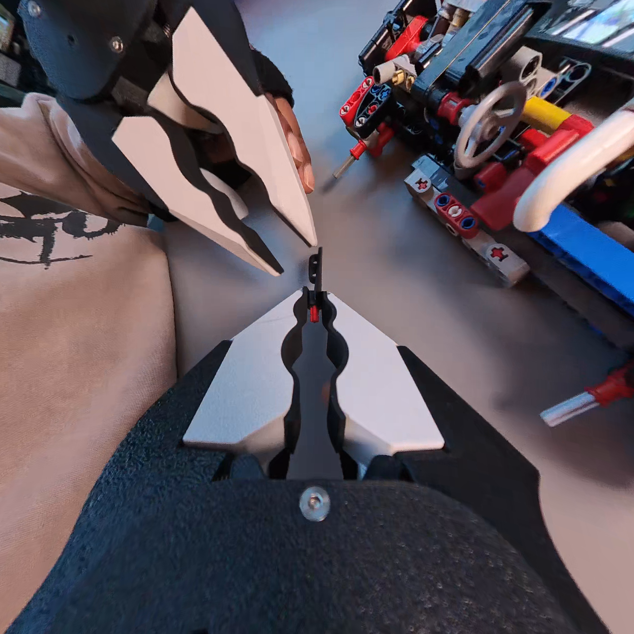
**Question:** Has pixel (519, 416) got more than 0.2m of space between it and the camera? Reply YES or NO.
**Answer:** NO.

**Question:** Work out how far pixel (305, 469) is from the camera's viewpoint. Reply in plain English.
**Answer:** Pixel (305, 469) lies at roughly 15.6cm from the camera.

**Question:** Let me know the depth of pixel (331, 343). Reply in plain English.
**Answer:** The camera is separated from pixel (331, 343) by 10.6cm.

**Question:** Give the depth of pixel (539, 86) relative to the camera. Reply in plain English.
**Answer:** The distance from the camera to pixel (539, 86) is 9.4cm.

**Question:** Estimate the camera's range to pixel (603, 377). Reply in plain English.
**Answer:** Pixel (603, 377) lies at roughly 9.5cm from the camera.

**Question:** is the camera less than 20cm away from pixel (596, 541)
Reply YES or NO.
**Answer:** YES.

